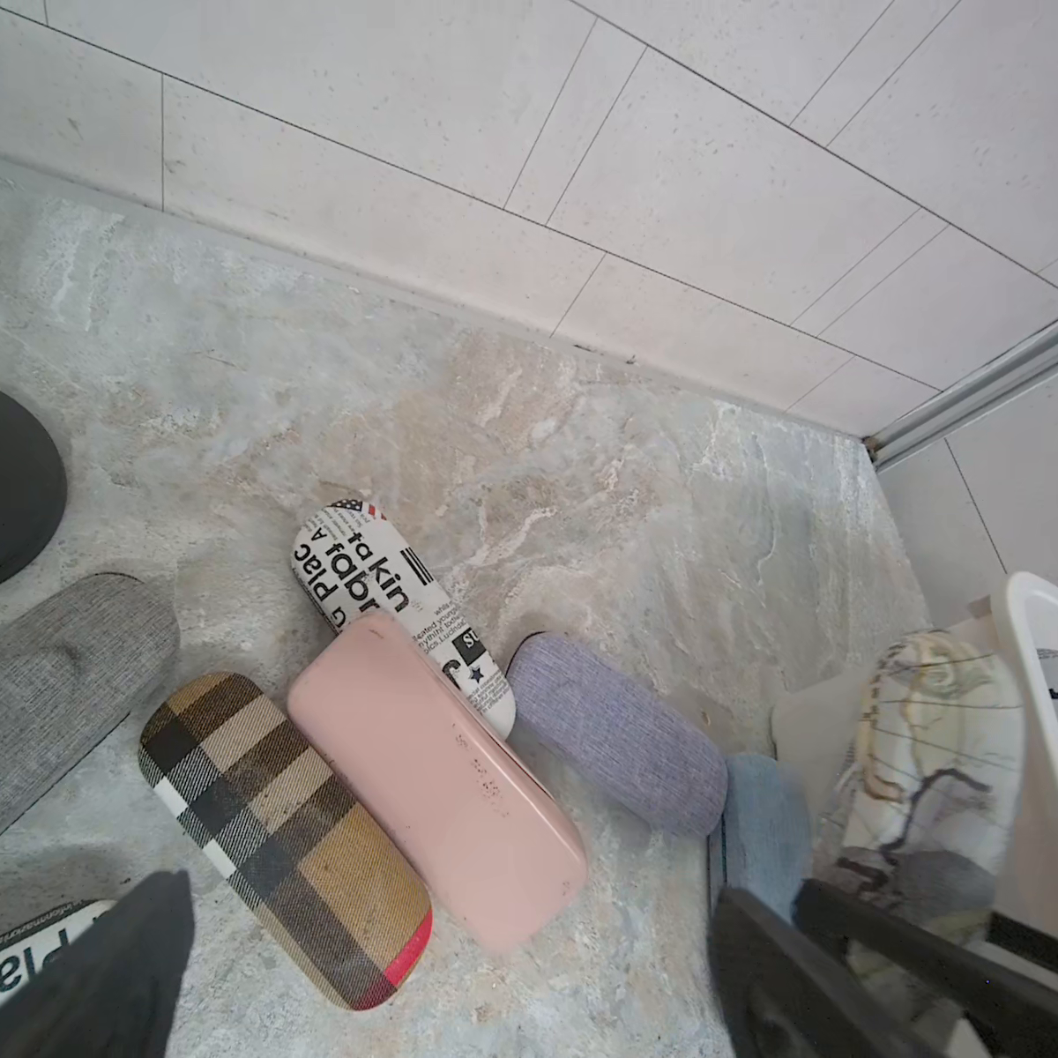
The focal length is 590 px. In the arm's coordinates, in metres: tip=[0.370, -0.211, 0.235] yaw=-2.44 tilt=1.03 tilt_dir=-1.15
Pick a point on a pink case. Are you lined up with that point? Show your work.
Pink case: pixel (429, 778)
Spot straight below the gripper: (267, 894)
Gap right in the picture ≈ 0.065 m
Gap up in the picture ≈ 0.044 m
Picture right, in the arm's axes = (cos(yaw), sin(yaw)) = (cos(-2.44), sin(-2.44)) = (-0.764, -0.645)
Picture up, in the arm's axes = (-sin(yaw), cos(yaw)) = (0.645, -0.764)
Move = gap right * picture right + gap up * picture up = 0.065 * (-0.764, -0.645) + 0.044 * (0.645, -0.764) = (-0.021, -0.076) m
New position = tip + move = (0.370, -0.211) + (-0.021, -0.076) = (0.349, -0.287) m
Distance to move = sqrt((-0.021)^2 + (-0.076)^2) = 0.079 m
Lined up (within 0.02 m)? 0.079 >= 0.02, so no
